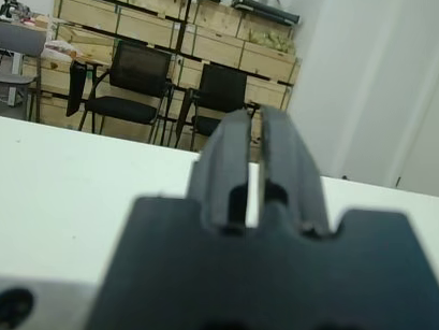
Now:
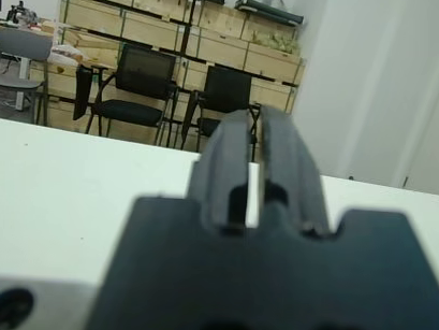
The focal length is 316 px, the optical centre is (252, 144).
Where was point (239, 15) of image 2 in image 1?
[235, 13]
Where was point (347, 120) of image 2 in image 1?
[341, 120]
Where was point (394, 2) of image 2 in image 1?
[389, 3]
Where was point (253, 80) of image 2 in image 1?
[249, 78]
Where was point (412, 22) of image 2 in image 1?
[407, 23]
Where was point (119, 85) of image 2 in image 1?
[113, 82]
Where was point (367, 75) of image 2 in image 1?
[362, 76]
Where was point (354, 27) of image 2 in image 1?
[350, 27]
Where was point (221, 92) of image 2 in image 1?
[216, 91]
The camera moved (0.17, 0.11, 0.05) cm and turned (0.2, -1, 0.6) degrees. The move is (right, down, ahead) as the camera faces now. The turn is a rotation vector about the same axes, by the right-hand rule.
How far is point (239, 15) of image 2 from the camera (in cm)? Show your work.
In image 1: (235, 13)
Lens distortion: small
Corrected for the turn = (235, 13) rotated by (-0.2, 1, -0.6) degrees = (239, 15)
Disparity in x = 239 - 239 = 0 px, too small to triangulate
Estimated depth ≈ 287.4 cm
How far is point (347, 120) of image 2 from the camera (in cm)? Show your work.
In image 1: (341, 120)
Lens distortion: small
Corrected for the turn = (341, 120) rotated by (-0.2, 1, -0.6) degrees = (347, 120)
Disparity in x = 347 - 347 = 0 px, too small to triangulate
Estimated depth ≈ 288.0 cm
